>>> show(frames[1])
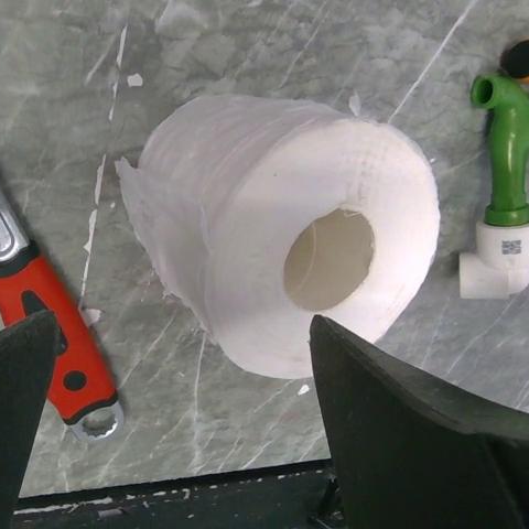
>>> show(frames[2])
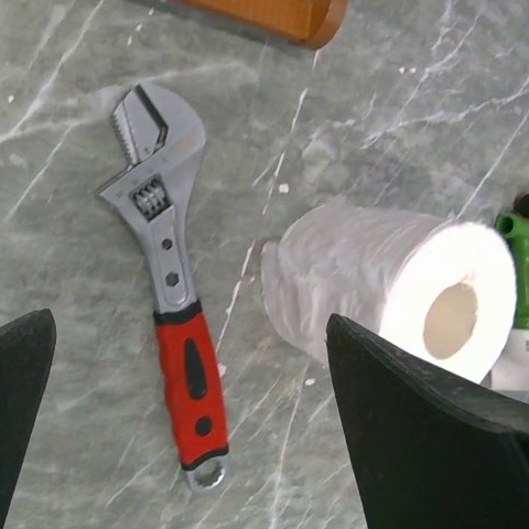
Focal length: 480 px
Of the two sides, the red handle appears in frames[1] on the left.
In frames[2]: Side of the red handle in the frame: left.
